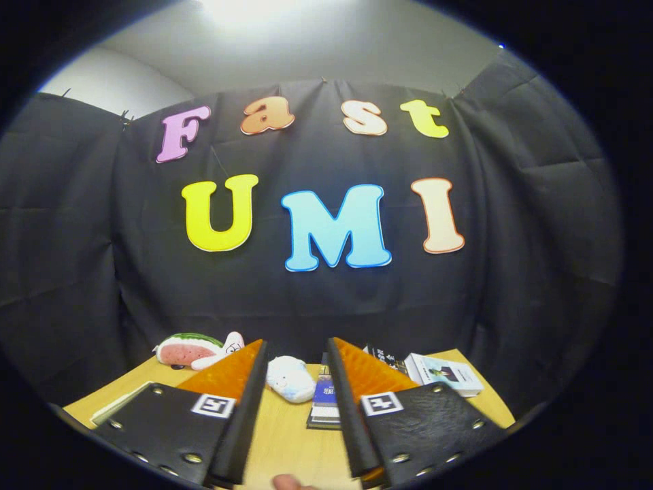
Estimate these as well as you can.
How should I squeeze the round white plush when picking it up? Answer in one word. Gently
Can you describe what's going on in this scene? A two-fingered gripper with orange inner parts reaches toward a wooden table holding soft toys and what look like books. Behind the table hangs a black cloth backdrop with big colorful letters spelling "Fast UMI".
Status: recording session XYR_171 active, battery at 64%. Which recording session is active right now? The active recording session is XYR_171.
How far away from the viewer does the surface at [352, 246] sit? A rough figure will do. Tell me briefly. Somewhere near 809 millimeters.
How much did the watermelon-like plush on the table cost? I can't tell its price from the photo.
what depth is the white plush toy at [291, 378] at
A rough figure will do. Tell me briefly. 459 millimeters.
